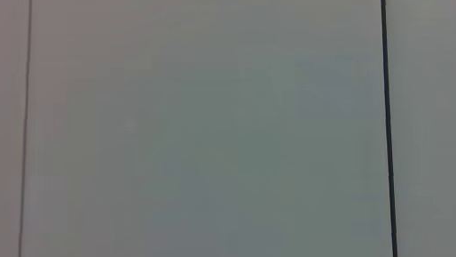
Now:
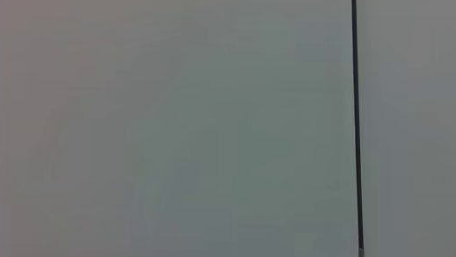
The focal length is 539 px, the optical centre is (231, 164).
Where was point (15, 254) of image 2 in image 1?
out of view
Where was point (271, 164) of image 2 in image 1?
[304, 218]
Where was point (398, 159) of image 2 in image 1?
[433, 215]
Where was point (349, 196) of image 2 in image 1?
[384, 252]
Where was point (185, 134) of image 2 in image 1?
[219, 187]
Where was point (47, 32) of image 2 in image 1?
[88, 88]
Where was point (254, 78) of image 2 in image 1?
[286, 133]
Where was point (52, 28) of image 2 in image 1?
[93, 84]
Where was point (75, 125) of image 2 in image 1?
[113, 177]
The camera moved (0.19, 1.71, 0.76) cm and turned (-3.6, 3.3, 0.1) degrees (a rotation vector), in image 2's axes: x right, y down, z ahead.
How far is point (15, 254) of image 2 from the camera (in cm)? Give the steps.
In image 1: out of view, so can't triangulate
Depth by eye ≈ 53.3 cm
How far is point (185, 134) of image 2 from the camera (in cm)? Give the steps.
In image 1: (219, 187)
Lens distortion: small
With the camera's turn undone = (219, 187) rotated by (3.6, -3.3, -0.1) degrees = (188, 153)
Shift in y = 153 - 134 = 19 px
Pixels from centre = 153 - 164 = -11 px
Depth = (focal length · move down - pixels from centre · move ahead) / shift = (539 · 1.71 - (-11) · 0.76) / 19 = (921.69 - (-8.36)) / 19 = 930.05 / 19 = 48.9 cm
